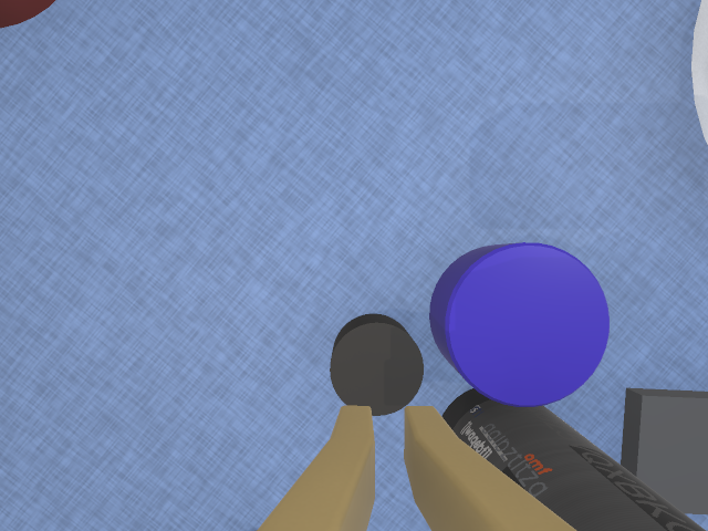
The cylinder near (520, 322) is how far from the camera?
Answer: 13.2 cm
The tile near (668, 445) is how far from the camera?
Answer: 15.4 cm
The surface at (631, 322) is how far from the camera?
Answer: 16.2 cm
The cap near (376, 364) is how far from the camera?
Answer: 13.8 cm
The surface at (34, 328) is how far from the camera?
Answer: 15.8 cm
